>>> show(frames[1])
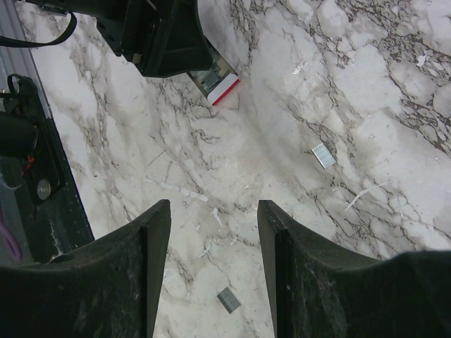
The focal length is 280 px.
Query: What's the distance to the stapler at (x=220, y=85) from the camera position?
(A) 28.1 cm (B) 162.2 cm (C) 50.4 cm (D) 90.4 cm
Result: A
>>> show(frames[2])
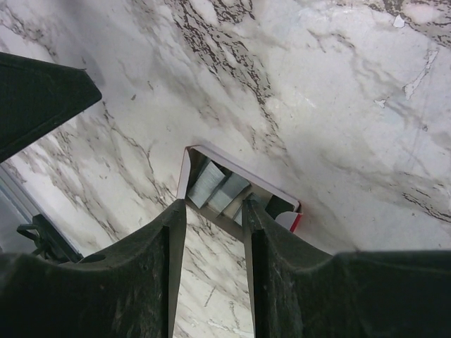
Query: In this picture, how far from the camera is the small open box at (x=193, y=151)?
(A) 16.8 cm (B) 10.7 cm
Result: A
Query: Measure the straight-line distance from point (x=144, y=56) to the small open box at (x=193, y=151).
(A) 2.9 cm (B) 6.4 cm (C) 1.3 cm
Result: B
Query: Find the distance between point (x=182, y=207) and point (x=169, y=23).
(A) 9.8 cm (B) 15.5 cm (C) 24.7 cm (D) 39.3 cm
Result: A
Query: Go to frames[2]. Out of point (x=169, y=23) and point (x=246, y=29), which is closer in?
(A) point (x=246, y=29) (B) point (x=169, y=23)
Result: A
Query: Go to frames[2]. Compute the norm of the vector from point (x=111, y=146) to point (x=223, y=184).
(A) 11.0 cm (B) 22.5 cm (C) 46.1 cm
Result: A
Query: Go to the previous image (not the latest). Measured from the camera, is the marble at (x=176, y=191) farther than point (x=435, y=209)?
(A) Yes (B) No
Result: A
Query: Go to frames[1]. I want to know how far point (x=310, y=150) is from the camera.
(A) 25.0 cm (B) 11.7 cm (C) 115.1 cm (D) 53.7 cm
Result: A
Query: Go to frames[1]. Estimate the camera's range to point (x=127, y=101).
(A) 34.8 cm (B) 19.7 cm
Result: A
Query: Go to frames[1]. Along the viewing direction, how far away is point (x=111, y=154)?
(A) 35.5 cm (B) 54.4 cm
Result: A
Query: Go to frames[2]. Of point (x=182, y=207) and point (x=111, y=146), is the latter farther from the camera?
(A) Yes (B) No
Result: A
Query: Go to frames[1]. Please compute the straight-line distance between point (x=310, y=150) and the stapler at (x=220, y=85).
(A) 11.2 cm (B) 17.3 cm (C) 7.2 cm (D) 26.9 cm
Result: A
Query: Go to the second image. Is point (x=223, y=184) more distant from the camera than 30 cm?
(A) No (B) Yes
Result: A
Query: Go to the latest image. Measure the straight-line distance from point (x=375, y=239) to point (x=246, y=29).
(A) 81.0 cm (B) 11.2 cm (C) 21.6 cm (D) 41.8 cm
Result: B
